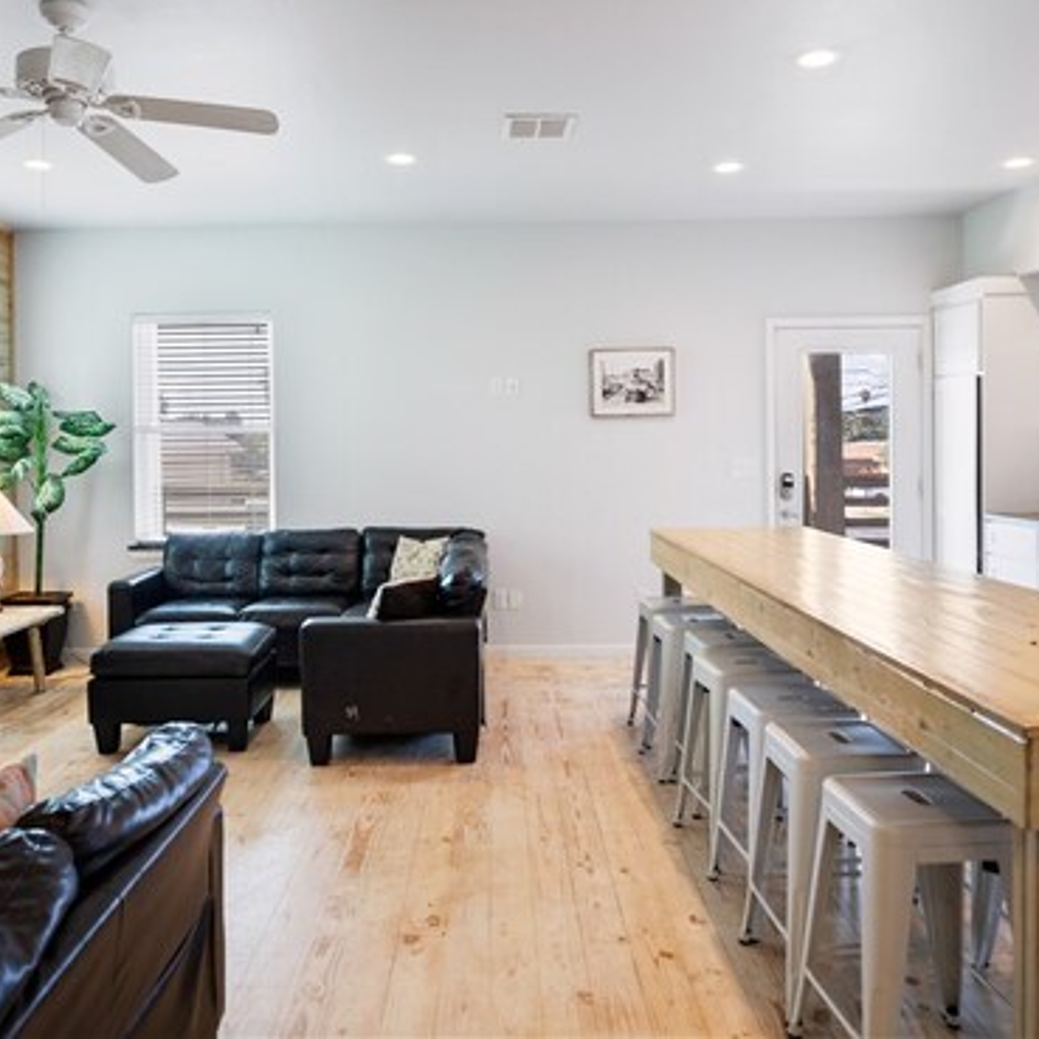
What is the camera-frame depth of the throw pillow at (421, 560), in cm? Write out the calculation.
Edge pixels: (387, 581), (448, 538)
Real size across the line of sight ≈ 42.6 cm
Size in the image = √((448 − 387)² + (581 − 538)²) = 75 px
Focal length ≈ 890 px
Depth = focal length × real size / size in the image = 890 × 42.6 / 75 = 505.5 cm
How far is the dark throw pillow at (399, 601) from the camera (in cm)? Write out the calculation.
Edge pixels: (369, 605), (438, 596)
Real size across the line of sight ≈ 30.0 cm
Size in the image = √((438 − 369)² + (605 − 596)²) = 70 px
Depth = focal length × real size / size in the image = 890 × 30.0 / 70 = 381.4 cm
